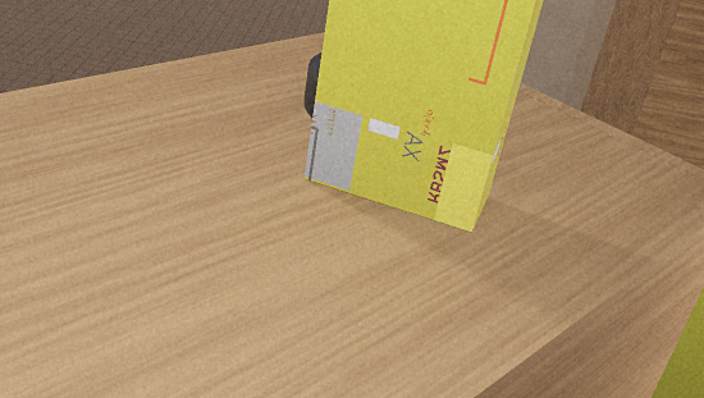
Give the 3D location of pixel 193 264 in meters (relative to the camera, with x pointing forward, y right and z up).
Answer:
(0.369, -0.069, -0.029)

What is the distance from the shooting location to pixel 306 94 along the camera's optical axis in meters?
0.521

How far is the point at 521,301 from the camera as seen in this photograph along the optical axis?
383 millimetres

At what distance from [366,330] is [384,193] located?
0.345ft

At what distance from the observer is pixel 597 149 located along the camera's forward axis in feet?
1.781

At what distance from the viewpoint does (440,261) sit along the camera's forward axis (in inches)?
15.77

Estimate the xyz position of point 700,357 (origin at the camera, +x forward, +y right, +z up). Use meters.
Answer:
(0.941, 0.402, -0.183)

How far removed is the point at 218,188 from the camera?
426 millimetres

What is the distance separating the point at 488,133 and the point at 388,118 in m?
0.050

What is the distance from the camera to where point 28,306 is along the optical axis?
1.081ft

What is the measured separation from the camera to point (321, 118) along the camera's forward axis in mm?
428

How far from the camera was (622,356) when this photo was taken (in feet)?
1.562

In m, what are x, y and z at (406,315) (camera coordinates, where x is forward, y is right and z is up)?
(0.360, 0.024, -0.050)

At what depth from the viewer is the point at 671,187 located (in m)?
0.511
